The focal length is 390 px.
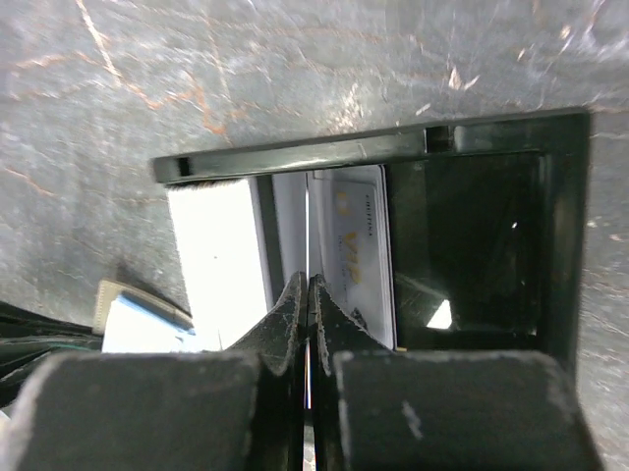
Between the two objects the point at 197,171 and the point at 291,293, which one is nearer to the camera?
the point at 291,293

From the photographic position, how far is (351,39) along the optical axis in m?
0.180

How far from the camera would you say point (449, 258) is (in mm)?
182

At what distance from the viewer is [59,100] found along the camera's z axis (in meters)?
0.267

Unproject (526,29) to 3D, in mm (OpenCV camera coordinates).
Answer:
(86, -83, 153)

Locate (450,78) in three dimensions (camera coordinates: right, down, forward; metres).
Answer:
(0.061, -0.070, 0.169)

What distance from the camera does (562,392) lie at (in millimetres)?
32

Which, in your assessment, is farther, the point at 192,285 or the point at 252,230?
the point at 192,285

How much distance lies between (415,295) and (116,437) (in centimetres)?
17.5

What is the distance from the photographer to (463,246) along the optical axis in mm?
179

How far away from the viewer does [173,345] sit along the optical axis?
0.891 ft

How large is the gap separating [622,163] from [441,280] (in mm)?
86

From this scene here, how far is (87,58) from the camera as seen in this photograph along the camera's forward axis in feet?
0.810

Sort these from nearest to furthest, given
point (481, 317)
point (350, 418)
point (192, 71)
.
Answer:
1. point (350, 418)
2. point (481, 317)
3. point (192, 71)

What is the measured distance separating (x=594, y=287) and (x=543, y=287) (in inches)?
0.95

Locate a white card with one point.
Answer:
(211, 256)

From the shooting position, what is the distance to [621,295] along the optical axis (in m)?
0.166

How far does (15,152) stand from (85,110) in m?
0.095

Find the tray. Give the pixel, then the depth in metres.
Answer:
(393,147), 0.131 metres
